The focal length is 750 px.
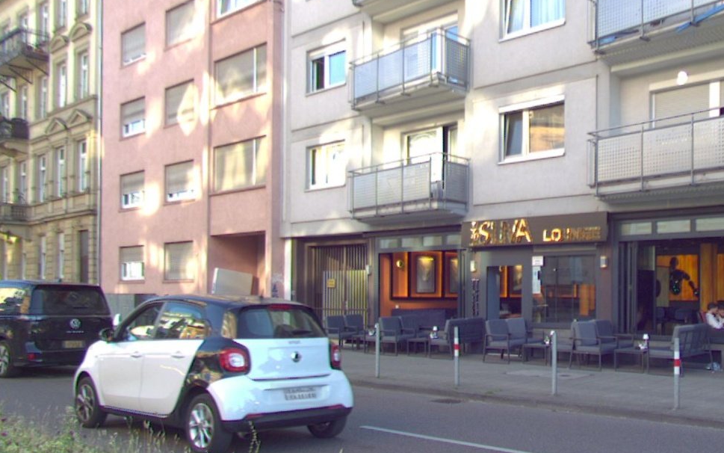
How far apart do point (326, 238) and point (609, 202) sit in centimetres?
979

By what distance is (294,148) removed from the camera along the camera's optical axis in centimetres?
2338

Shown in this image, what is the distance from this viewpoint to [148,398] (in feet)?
26.2

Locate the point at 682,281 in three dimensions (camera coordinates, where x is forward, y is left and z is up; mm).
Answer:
(20122, -9106, -1482)

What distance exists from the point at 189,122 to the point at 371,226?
35.7ft

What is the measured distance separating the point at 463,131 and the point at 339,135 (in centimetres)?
432

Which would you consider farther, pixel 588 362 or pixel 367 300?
pixel 367 300

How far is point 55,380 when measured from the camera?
1510 cm

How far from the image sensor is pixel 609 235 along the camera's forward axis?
15.1 m

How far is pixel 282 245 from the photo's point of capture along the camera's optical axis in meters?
23.8

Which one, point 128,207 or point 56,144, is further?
point 56,144

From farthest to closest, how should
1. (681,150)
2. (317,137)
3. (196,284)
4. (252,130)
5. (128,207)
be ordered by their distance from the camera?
(128,207), (196,284), (252,130), (317,137), (681,150)

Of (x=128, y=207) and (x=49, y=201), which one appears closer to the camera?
(x=128, y=207)

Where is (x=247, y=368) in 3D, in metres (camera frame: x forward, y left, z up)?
(6.68, 0.98, -1.21)

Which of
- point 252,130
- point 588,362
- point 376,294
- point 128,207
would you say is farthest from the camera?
point 128,207

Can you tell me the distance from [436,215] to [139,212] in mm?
16757

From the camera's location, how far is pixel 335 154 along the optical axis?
2280cm

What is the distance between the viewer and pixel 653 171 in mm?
13365

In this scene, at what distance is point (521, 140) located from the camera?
681 inches

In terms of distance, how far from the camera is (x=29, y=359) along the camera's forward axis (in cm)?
1455

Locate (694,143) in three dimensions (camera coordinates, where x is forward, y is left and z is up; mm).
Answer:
(14304, -6654, 1635)

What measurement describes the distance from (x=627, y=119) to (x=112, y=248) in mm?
23843

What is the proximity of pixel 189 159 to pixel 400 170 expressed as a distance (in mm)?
12302
